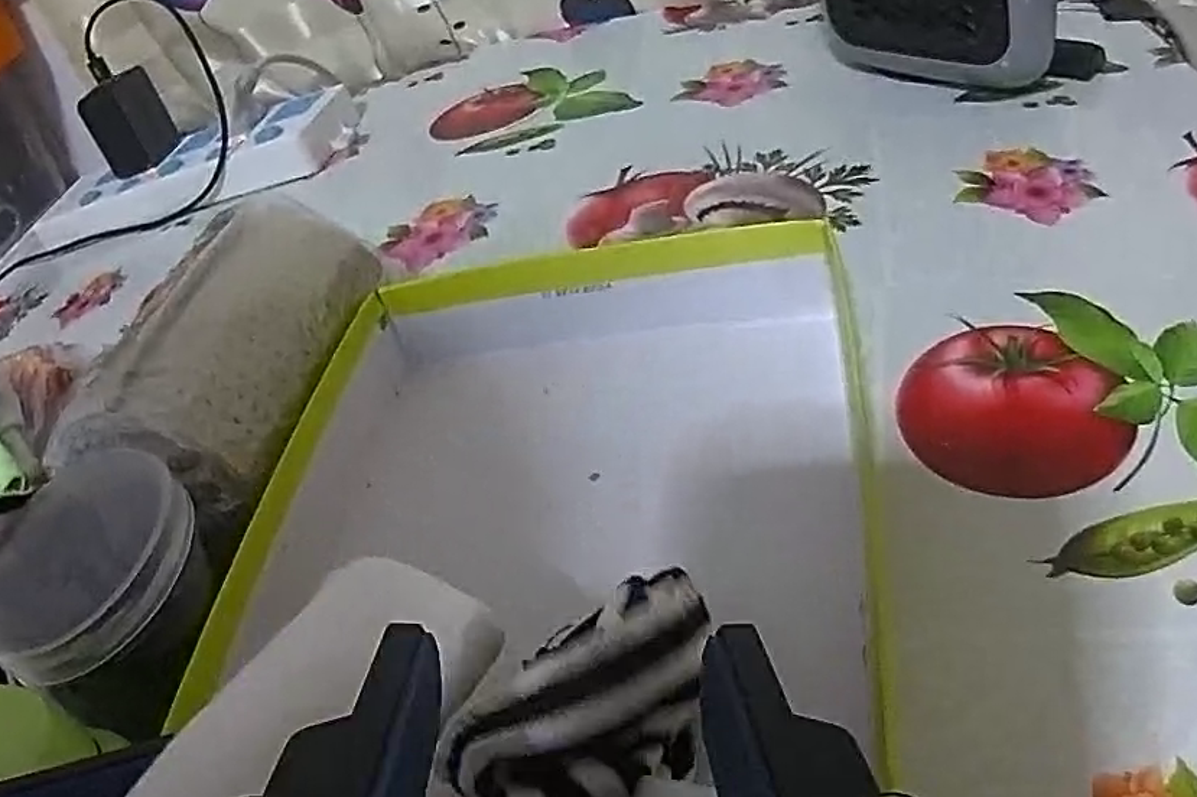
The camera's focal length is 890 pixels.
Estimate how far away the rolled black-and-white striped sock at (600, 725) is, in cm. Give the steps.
Actual size: about 2.7 cm
Opposite edges: (542, 647), (641, 781)
Apparent size = sqrt((641 - 542)^2 + (781 - 647)^2) = 167 px
Distance = focal length * actual size / apparent size = 890 * 2.7 / 167 = 14.4 cm
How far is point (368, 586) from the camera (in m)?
0.16
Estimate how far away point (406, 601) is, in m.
0.15
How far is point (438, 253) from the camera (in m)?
0.36
